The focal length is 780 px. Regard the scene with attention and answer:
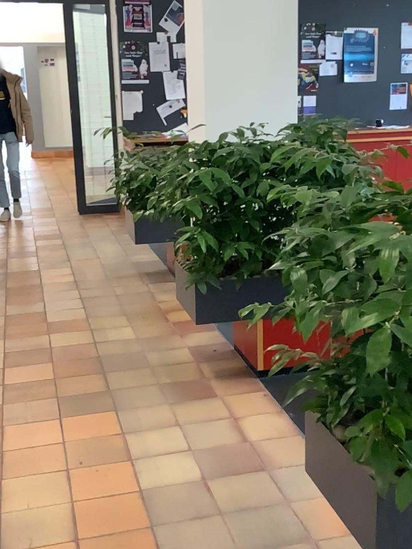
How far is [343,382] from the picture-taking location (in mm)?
1966

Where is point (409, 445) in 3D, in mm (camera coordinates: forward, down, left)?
(1840, 405, -483)

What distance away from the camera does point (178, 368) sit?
415 centimetres

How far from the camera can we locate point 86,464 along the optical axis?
316 centimetres

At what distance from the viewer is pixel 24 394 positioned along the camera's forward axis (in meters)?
3.86

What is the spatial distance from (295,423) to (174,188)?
1.32m

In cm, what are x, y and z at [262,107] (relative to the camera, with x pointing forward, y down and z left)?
(467, -100, -34)

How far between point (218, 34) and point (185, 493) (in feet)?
9.03

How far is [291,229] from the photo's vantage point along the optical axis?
6.81 ft

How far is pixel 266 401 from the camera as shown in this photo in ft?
12.0

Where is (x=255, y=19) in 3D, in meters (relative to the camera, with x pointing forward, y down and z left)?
(4.56, -1.50, -0.29)

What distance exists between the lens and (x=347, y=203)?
200 centimetres

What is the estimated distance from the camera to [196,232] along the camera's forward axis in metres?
3.73

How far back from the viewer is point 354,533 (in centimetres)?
200
